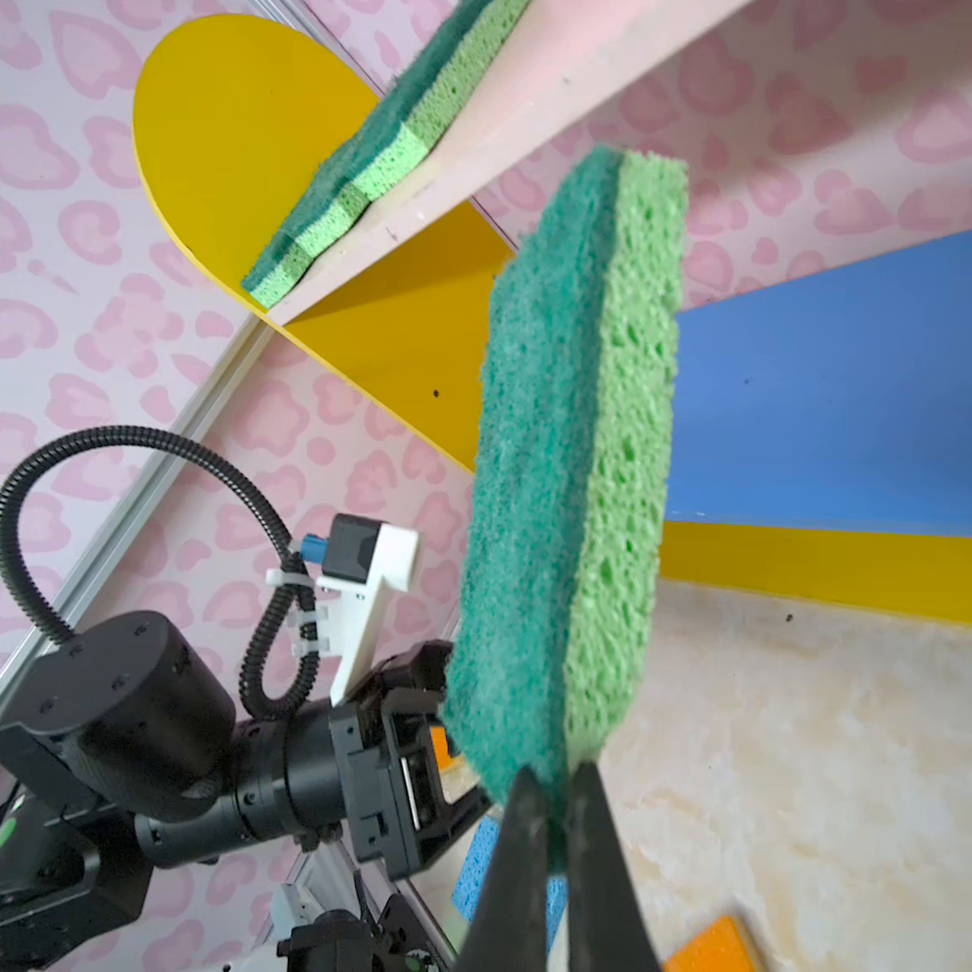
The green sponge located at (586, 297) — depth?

9.7 cm.

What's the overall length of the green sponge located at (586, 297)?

10.1 cm.

